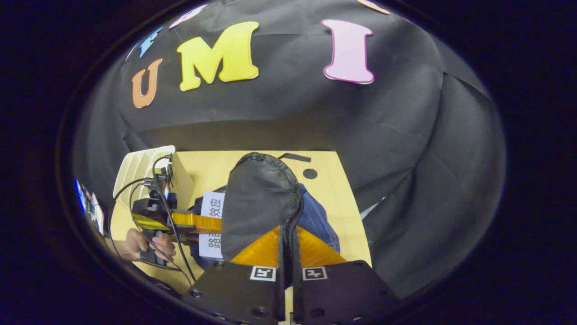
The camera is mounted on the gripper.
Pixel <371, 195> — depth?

790mm.

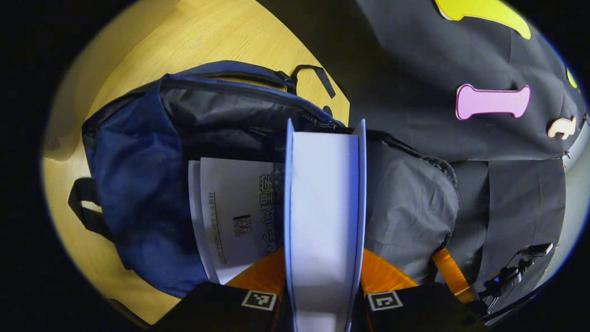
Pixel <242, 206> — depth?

182mm.

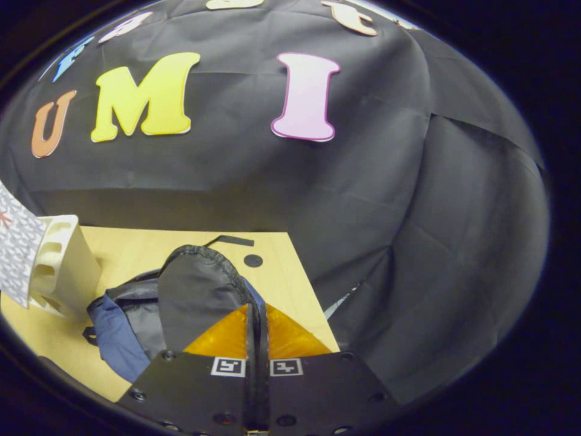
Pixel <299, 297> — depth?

477mm.

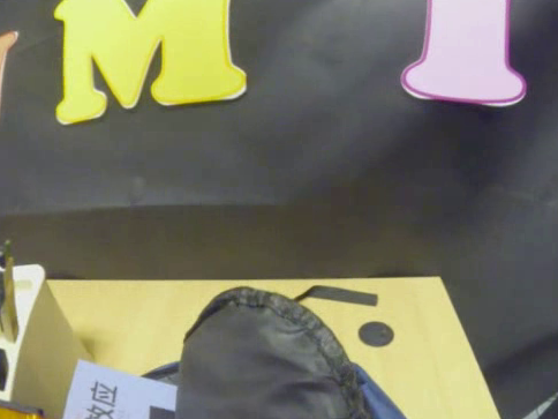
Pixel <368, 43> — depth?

467mm.

